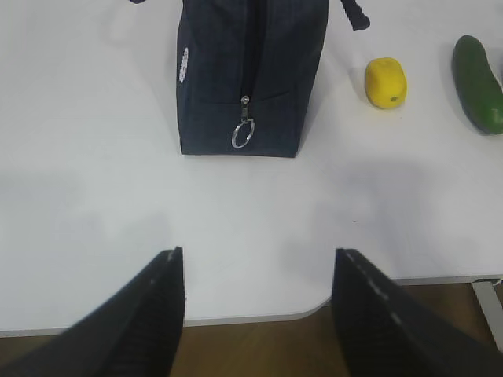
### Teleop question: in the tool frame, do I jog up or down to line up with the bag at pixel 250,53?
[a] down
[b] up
[b]

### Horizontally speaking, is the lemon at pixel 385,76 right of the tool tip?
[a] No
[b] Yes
[b]

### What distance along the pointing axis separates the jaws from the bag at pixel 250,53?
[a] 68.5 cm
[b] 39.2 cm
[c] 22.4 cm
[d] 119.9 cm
[c]

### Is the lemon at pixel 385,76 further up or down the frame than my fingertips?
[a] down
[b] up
[b]

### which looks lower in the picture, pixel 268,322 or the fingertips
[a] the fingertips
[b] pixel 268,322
[b]

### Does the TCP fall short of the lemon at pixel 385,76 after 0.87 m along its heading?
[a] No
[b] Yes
[a]

